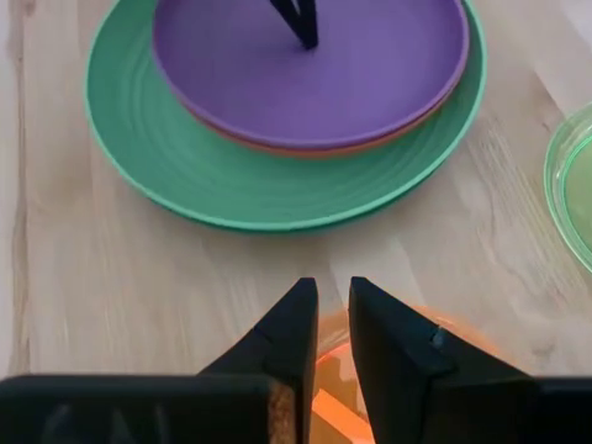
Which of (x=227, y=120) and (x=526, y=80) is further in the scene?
(x=526, y=80)

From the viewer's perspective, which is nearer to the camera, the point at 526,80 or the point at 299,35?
the point at 299,35

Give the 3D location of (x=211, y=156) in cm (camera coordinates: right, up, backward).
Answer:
(-5.4, 4.2, -25.7)

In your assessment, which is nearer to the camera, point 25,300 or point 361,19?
point 25,300

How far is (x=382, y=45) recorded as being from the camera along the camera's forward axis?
263 millimetres

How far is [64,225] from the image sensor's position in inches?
10.23

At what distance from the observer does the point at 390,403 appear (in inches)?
2.88

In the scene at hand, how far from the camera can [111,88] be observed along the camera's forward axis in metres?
0.26

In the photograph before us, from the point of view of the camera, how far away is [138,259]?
9.80 inches

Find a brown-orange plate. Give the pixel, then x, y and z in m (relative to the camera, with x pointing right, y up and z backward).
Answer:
[263,147], at (-0.018, 0.041, -0.218)

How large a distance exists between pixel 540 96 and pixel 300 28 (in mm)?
176

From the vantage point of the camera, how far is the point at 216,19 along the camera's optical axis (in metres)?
0.27

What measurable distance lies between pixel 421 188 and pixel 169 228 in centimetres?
16.5

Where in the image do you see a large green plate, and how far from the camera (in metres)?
(215, 185), 0.245 metres

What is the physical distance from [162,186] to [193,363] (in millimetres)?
103

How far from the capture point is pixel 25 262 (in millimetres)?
251

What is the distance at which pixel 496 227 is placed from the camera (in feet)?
0.81

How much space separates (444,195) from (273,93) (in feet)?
0.42

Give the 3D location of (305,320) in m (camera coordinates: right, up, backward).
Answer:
(0.002, -0.019, -0.078)
